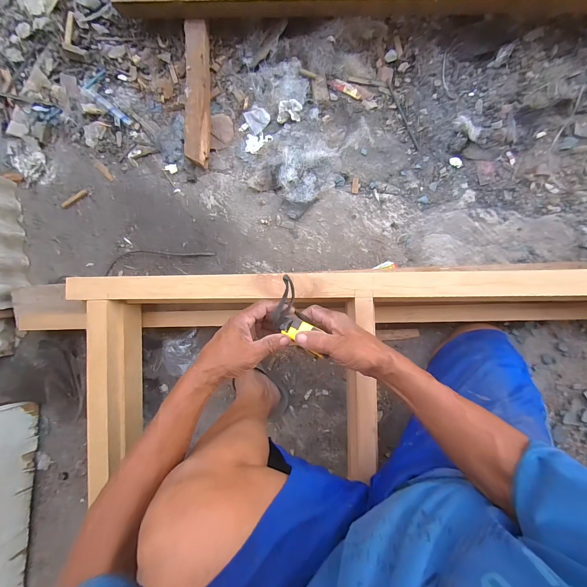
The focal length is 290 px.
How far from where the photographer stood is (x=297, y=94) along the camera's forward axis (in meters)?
0.727

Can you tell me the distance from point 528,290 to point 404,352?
0.963 ft

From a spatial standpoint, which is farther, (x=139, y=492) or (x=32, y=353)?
(x=32, y=353)

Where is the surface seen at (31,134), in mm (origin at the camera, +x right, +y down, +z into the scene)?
(-711, -431, 775)

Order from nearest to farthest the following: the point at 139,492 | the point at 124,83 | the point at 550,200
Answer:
1. the point at 139,492
2. the point at 550,200
3. the point at 124,83

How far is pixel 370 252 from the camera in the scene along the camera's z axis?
70.4 cm

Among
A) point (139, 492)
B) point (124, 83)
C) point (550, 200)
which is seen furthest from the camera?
point (124, 83)

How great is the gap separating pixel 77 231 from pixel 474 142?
104.3cm

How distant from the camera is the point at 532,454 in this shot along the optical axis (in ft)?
0.986

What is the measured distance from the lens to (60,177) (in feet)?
2.550

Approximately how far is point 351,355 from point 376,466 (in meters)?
0.290

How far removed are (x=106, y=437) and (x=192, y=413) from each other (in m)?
0.336

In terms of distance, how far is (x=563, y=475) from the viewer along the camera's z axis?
267 mm

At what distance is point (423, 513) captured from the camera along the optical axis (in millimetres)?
303

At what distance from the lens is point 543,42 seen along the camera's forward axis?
2.226ft

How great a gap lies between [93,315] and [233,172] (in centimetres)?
45.5

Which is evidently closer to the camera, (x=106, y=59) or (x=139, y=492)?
(x=139, y=492)

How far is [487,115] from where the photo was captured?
2.283 feet

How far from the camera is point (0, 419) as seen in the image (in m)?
0.675

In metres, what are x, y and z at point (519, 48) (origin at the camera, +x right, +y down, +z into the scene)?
(0.538, -0.584, 0.680)

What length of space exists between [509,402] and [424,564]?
34.3 cm

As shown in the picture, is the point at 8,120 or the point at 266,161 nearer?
the point at 266,161

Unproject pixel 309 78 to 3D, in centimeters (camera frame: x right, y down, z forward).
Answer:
(4.0, -53.7, 71.2)
